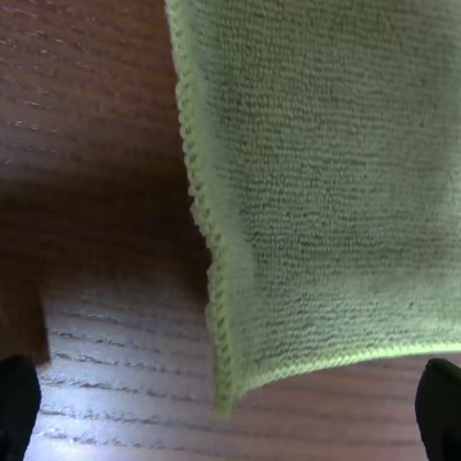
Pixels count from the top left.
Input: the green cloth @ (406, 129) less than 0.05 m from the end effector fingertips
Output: No
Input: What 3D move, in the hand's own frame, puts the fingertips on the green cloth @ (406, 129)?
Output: 0.052 m to the right, 0.047 m up, 0.045 m forward
